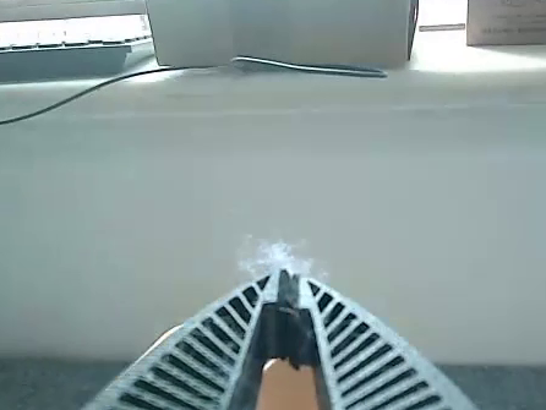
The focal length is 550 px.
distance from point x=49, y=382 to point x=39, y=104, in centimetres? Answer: 26.3 centimetres
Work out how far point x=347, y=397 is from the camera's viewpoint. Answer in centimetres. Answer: 9.1 centimetres
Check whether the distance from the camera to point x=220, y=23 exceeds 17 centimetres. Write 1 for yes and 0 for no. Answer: 1
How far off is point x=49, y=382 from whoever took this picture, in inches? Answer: 21.0 inches
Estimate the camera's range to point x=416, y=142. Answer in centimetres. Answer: 40.2 centimetres
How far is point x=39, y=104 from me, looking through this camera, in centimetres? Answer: 41.8 centimetres
